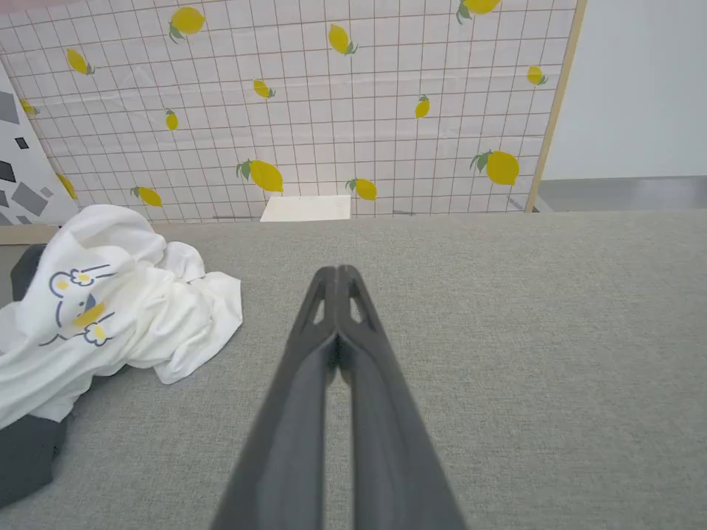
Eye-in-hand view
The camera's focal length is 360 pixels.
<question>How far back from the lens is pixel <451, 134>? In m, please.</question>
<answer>0.852 metres.</answer>
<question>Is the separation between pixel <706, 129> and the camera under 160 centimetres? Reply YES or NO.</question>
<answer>YES.</answer>
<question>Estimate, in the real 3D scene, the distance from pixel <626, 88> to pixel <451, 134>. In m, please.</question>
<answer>0.523 metres.</answer>
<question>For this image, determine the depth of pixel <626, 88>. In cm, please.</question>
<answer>95.8 centimetres.</answer>
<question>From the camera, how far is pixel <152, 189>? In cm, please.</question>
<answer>93.1 centimetres.</answer>
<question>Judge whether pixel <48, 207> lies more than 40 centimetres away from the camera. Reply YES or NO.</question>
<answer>YES.</answer>
